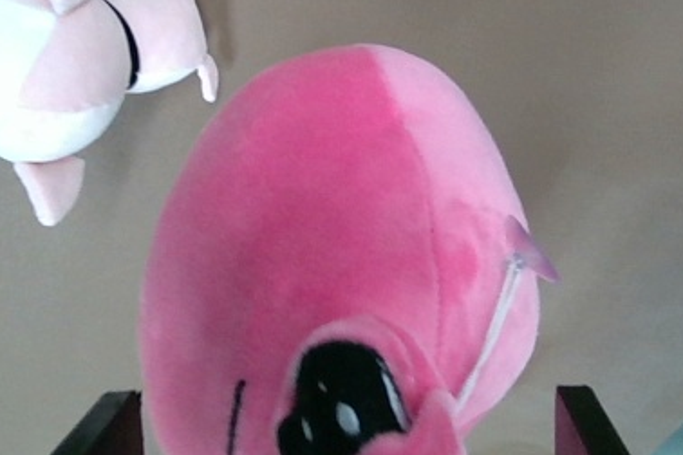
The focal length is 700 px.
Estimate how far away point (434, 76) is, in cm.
24.3
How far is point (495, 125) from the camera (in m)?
0.603
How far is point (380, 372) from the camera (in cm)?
16.5
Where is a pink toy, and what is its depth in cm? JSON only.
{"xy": [340, 302], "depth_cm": 19.3}
